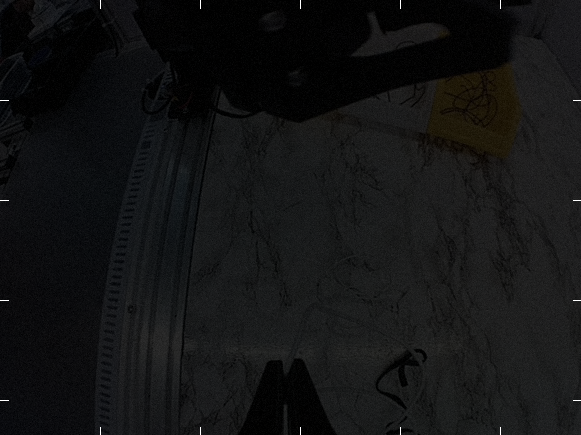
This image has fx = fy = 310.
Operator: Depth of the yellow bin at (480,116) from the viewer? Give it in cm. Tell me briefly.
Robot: Around 38 centimeters.
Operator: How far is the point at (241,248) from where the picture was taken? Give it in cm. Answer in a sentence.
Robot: Its depth is about 36 centimeters.
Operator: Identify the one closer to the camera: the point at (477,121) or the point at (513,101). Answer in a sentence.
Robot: The point at (513,101) is closer to the camera.
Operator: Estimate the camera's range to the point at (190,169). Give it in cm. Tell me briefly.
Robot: 42 centimeters, roughly.
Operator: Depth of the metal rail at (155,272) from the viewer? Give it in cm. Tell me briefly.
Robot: Roughly 37 centimeters.
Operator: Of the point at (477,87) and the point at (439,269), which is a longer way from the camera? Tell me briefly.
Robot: The point at (477,87), I'd say.
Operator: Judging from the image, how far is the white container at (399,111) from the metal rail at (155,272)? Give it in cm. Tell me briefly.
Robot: Just about 37 centimeters.
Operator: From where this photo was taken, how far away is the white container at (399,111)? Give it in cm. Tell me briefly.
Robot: Estimated at 37 centimeters.
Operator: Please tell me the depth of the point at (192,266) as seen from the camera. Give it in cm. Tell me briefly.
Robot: Around 36 centimeters.
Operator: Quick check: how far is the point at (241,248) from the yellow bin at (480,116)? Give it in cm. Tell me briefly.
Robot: About 39 centimeters, straight-line.
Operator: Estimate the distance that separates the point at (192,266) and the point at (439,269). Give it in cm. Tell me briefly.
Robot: Somewhere around 29 centimeters.
